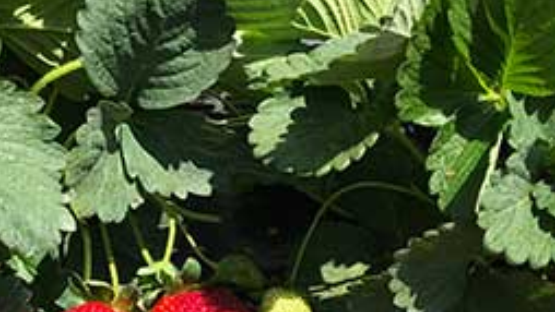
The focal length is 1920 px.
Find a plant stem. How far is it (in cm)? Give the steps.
Pixel: (331, 204)
Opposite edges: (289, 273), (394, 184)
Size in the image = sqrt((394 - 289)**2 + (273 - 184)**2) = 138 px
Real size ~ 5.1 cm
Depth = focal length * real size / size in the image = 1920 * 5.1 / 138 = 71.0 cm
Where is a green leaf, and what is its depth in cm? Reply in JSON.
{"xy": [497, 38], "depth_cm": 65.2}
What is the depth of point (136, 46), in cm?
66.3
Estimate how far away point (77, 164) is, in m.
0.661
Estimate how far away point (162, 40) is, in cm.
66.4
